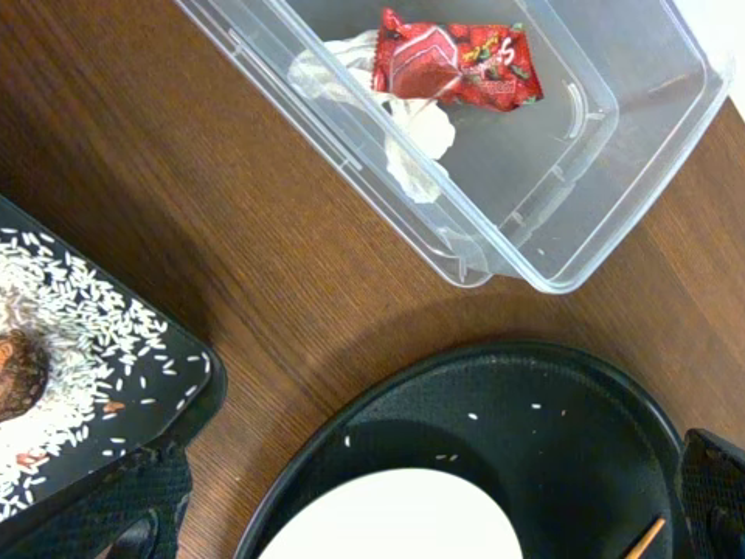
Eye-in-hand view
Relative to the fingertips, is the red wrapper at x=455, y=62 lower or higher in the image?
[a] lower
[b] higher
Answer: [b] higher
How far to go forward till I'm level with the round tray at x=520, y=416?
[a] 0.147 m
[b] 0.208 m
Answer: [b] 0.208 m
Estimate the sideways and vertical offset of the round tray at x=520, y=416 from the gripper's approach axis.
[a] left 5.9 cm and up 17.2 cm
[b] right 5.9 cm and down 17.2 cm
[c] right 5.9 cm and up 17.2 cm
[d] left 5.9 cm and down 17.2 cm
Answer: [b] right 5.9 cm and down 17.2 cm
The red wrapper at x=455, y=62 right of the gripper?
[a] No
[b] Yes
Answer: [b] Yes
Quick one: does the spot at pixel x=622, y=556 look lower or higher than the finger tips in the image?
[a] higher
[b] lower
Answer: [b] lower
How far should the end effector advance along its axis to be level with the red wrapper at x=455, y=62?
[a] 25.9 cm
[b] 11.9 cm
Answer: [a] 25.9 cm
